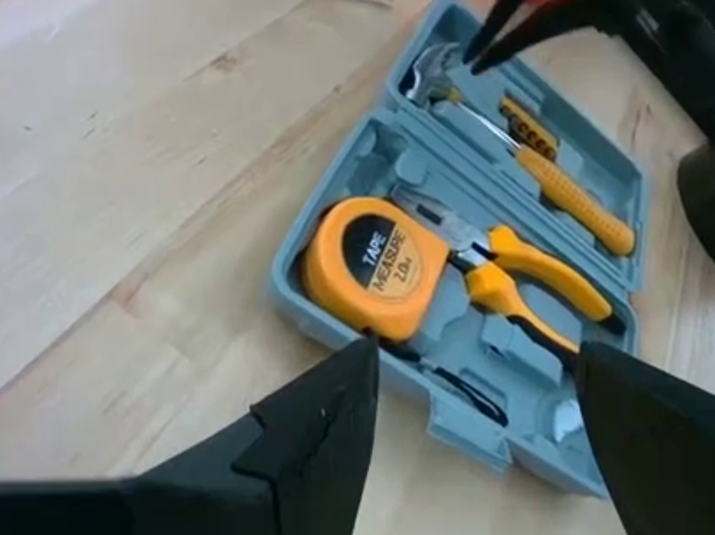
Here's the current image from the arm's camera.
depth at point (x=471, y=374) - 26.4 centimetres
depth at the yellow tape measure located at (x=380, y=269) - 24.5 centimetres
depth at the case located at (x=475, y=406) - 25.2 centimetres
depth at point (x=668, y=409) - 7.0 centimetres
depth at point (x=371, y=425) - 9.9 centimetres
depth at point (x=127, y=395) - 20.7 centimetres
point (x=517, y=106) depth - 36.8 centimetres
